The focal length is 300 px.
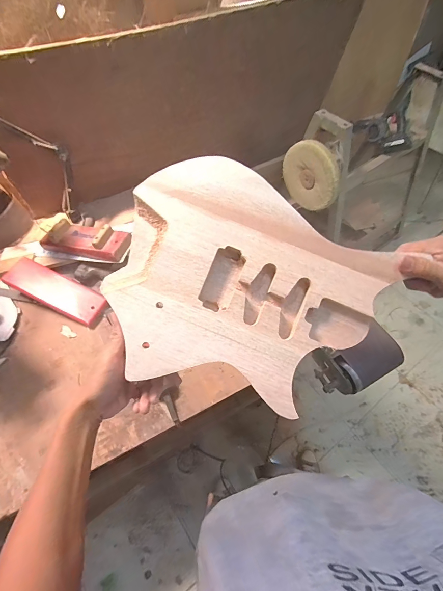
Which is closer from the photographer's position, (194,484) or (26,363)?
(26,363)

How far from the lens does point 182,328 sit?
1.210 feet

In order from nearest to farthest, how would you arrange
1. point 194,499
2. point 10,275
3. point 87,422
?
point 87,422
point 10,275
point 194,499

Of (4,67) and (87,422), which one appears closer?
(87,422)

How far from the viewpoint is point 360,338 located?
38.9cm

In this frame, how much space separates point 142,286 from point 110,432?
0.499 m

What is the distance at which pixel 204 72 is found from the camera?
0.933m

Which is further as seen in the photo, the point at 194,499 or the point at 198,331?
the point at 194,499

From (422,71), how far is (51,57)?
1.535m

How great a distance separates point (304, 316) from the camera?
37.4 centimetres

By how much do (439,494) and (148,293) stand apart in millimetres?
1474

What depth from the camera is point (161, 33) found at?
788mm

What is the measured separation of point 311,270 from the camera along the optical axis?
379 millimetres

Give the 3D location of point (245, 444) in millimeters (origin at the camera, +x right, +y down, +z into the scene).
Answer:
(104, 639, 1279)

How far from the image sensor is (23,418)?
0.716 m

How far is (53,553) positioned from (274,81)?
1404 mm

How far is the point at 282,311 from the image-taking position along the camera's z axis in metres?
0.396

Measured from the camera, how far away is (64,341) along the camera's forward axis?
2.721 ft

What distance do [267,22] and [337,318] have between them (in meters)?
1.043

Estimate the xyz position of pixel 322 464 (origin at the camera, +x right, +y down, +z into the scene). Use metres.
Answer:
(0.425, 0.716, 1.255)

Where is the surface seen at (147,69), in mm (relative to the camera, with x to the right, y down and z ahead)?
(-207, -638, 837)

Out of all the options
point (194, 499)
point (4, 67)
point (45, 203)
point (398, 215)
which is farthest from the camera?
point (398, 215)

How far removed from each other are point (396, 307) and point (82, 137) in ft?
5.359
